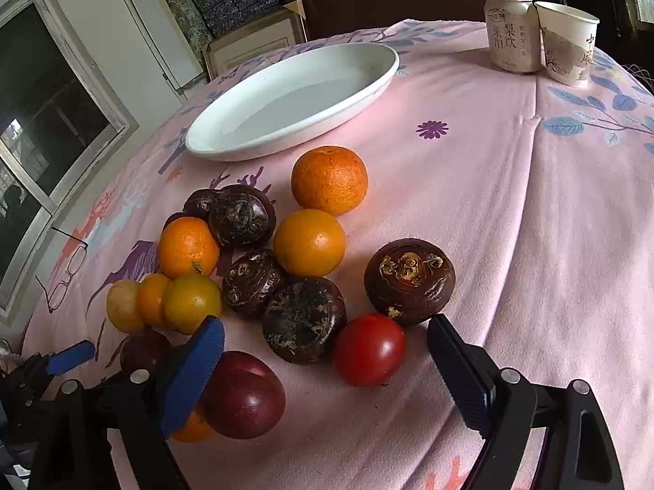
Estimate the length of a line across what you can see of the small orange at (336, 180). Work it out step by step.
Real span ~ 4.5 cm
Edge pixels: (292, 169), (367, 189)
Apparent span = sqrt((367 - 292)**2 + (189 - 169)**2) = 78 px
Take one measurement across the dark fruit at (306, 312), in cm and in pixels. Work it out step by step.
Real span ~ 4.1 cm
Edge pixels: (281, 357), (326, 279)
Apparent span = sqrt((326 - 281)**2 + (357 - 279)**2) = 90 px
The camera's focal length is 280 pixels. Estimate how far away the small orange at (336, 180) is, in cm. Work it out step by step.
Distance = focal length * real span / apparent span = 280 * 4.5 / 78 = 16.2 cm
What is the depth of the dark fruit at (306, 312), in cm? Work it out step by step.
Distance = focal length * real span / apparent span = 280 * 4.1 / 90 = 12.8 cm
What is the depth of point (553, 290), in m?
0.099
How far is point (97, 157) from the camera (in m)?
0.976
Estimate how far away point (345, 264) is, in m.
0.154
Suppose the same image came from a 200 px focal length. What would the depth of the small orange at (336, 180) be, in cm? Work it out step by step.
Distance = focal length * real span / apparent span = 200 * 4.5 / 78 = 11.5 cm
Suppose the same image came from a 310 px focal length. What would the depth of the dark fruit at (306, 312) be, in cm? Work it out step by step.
Distance = focal length * real span / apparent span = 310 * 4.1 / 90 = 14.1 cm
